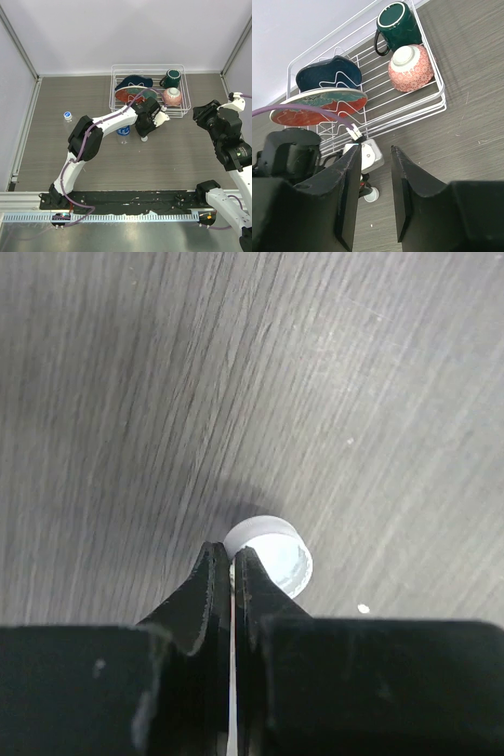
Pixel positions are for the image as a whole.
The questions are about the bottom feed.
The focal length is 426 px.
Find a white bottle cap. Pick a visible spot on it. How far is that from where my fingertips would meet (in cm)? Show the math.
Where the fingertips would meet: at (230, 550), depth ≈ 14.9 cm
White bottle cap: at (271, 551), depth ≈ 14.5 cm
Forward = object depth − fingertip depth = 14.5 − 14.9 = -0.4 cm
Right of the fingertips ≈ 1.4 cm
Down from the fingertips ≈ -0.1 cm
Total distance = √(forward² + right² + down²) = √((-0.4)² + 1.4² + (-0.1)²) = 1.5 cm
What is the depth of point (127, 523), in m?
0.166
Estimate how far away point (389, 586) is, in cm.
18.7
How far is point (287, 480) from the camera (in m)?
0.160
